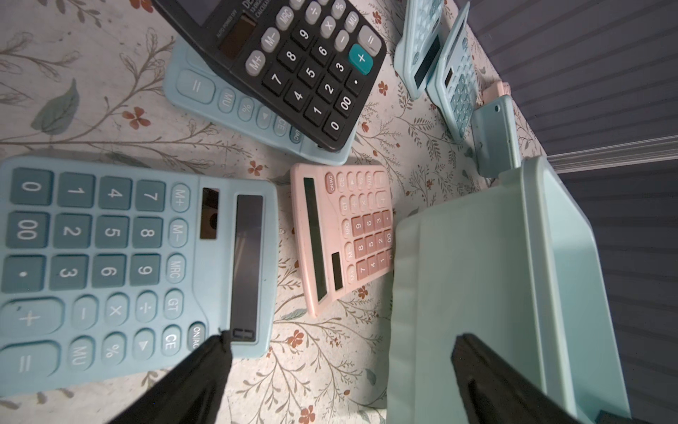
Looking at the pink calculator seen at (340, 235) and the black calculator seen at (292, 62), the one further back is the pink calculator.
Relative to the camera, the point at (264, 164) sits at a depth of 0.213 m.
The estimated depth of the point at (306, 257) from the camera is 0.200 m.
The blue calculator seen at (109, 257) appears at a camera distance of 0.145 m.
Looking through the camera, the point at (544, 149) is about 0.693 m away.
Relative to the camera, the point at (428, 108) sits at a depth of 0.353 m.
